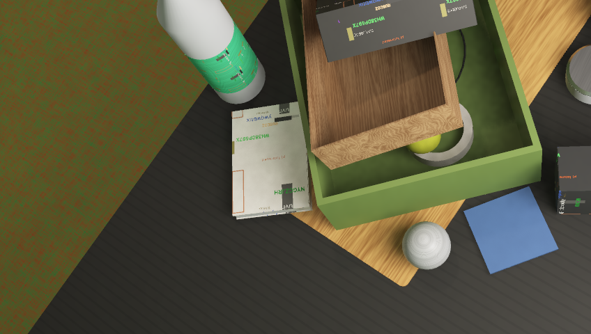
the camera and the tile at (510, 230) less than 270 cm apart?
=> yes
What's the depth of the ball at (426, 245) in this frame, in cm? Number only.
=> 106.4
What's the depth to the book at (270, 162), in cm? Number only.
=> 122.1
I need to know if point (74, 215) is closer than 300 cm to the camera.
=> yes
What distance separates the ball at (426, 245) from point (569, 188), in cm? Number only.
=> 19.7
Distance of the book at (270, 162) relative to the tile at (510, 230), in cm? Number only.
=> 37.1
